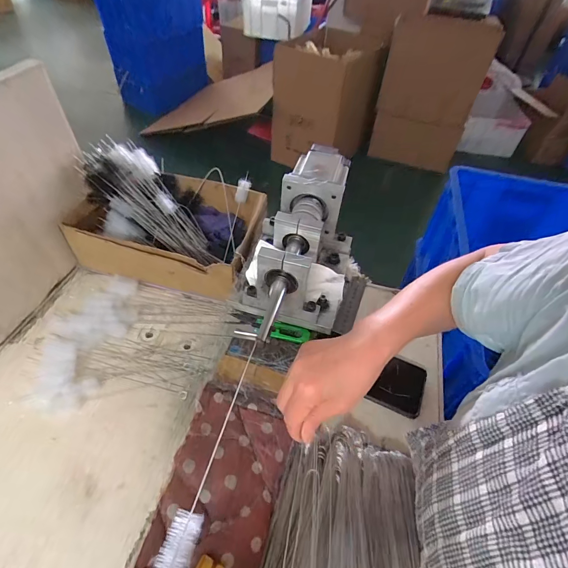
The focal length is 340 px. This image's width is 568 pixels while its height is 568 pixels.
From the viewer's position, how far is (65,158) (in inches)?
20.17

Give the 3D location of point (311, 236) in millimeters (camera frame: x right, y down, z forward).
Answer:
(34, -61, 430)

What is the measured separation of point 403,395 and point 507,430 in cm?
22.8

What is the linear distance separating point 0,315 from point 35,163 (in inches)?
8.46

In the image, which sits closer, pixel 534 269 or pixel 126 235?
pixel 534 269

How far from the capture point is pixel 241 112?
215.4 centimetres

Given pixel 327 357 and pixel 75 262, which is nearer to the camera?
pixel 327 357

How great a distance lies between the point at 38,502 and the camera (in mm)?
367

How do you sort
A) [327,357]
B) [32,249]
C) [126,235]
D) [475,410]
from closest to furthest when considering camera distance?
1. [475,410]
2. [327,357]
3. [32,249]
4. [126,235]

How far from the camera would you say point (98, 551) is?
34.6cm

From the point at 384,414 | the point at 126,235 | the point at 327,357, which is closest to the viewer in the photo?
the point at 327,357

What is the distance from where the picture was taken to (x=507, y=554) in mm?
198

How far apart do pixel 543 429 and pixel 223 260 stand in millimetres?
456

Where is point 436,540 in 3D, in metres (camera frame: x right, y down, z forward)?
(0.111, 0.188, 0.249)

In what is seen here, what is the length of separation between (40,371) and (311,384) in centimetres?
36.3

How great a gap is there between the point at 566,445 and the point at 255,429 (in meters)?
0.27

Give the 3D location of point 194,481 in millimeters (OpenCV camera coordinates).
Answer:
(-87, 192, 331)

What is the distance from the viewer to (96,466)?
1.292 feet

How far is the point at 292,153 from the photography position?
2.10 meters

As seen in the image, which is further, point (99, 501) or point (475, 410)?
point (99, 501)

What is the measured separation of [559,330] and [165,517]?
0.36 metres

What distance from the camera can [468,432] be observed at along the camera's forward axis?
265 millimetres

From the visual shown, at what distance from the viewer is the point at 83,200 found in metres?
0.55
